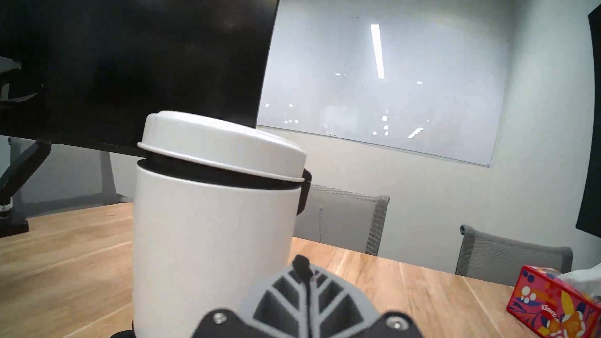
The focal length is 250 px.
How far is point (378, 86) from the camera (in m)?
2.286
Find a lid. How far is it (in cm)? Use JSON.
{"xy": [195, 138], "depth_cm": 18.0}
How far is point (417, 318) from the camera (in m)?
0.463
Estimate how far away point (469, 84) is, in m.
2.045
